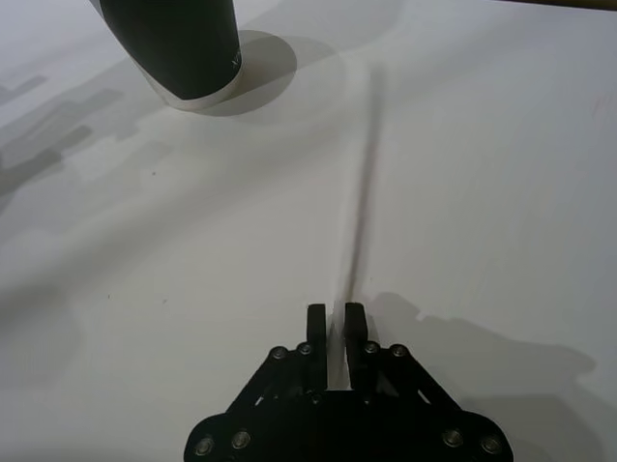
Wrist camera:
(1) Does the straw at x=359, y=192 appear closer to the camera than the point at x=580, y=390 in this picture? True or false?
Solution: False
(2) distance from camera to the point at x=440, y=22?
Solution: 285mm
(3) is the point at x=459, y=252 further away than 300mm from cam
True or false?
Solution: False
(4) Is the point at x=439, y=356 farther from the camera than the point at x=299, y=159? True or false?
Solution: False
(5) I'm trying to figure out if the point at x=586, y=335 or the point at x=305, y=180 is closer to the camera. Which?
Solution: The point at x=586, y=335
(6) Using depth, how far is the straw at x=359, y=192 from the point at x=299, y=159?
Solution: 44mm
